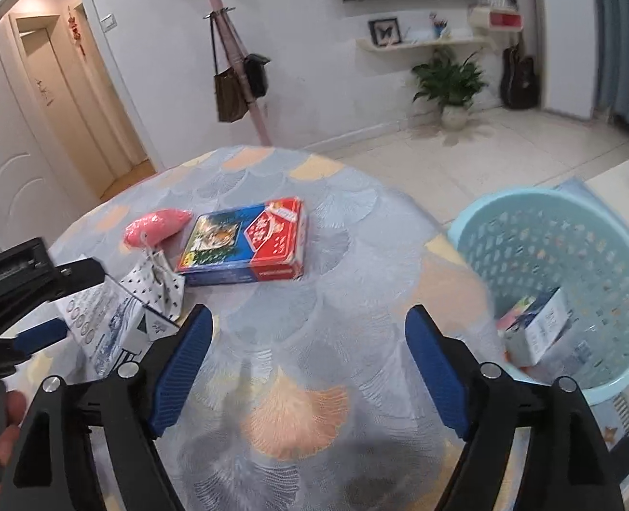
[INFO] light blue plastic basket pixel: column 549, row 199
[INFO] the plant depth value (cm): 140
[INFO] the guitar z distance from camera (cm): 156
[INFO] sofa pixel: not visible
